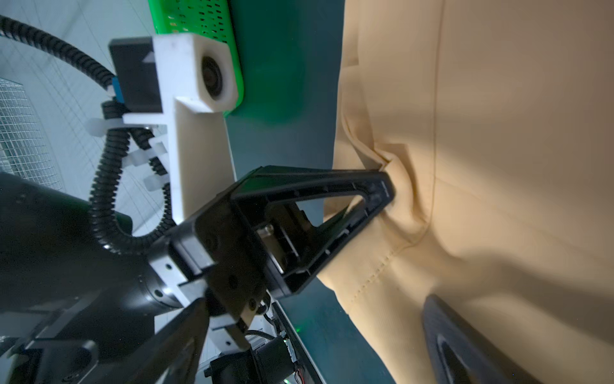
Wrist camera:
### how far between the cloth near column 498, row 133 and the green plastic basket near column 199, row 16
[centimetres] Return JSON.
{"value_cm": 35.4}

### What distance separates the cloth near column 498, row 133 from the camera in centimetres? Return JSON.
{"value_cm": 7.7}

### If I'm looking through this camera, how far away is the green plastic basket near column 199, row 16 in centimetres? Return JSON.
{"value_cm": 28.2}

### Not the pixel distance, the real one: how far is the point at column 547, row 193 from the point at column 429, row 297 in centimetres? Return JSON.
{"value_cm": 5.4}

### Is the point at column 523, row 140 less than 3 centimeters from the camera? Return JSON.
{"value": false}

